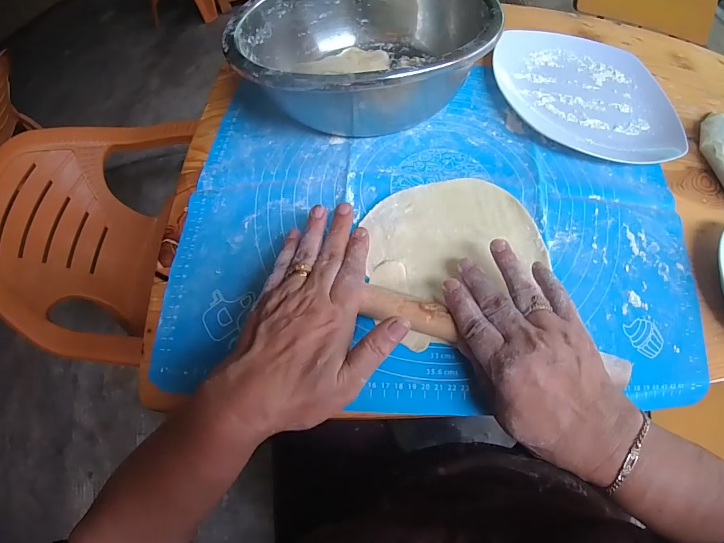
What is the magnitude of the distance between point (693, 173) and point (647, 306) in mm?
203

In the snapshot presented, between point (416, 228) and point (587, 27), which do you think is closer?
point (416, 228)

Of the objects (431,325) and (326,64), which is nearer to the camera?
(431,325)

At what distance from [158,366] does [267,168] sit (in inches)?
8.44

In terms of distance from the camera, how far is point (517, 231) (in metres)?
0.33

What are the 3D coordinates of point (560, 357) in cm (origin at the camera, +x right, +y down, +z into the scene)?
(12.2, 5.1, 22.8)

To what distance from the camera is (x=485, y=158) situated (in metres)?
0.38

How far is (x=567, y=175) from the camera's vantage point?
1.179 feet

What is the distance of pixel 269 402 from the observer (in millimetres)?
238

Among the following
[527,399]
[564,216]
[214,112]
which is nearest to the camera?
[527,399]

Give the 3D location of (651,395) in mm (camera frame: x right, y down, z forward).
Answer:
(235, 96, 263)

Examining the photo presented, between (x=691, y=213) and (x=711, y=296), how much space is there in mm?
94

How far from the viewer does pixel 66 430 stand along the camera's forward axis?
3.031ft

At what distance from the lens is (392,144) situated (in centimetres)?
39.3

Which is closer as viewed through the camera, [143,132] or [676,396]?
[676,396]

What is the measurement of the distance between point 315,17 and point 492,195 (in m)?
0.32

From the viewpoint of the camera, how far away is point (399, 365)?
0.989ft

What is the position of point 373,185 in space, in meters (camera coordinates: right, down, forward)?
(0.009, -0.080, 0.374)

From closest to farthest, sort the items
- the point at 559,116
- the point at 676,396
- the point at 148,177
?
the point at 676,396, the point at 559,116, the point at 148,177

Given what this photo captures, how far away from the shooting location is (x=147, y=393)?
1.012 feet

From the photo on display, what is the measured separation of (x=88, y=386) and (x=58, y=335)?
0.53m

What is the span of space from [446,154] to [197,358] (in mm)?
292

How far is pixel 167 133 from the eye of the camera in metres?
0.82
